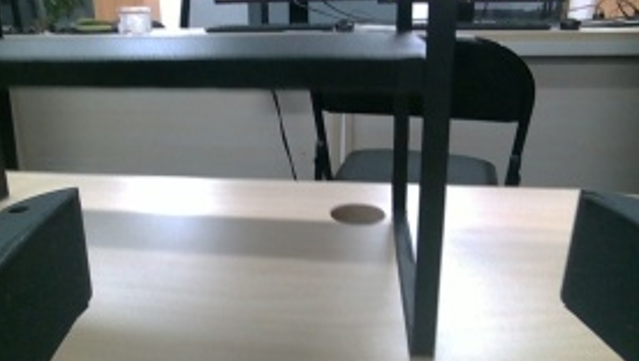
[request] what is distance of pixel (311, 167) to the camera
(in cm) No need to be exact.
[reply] 153 cm
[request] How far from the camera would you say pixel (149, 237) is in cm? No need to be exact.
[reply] 41 cm
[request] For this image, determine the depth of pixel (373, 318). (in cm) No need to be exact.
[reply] 31 cm
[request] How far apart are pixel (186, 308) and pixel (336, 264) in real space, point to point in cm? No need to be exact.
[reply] 11 cm
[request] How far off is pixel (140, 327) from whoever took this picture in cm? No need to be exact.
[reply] 29 cm
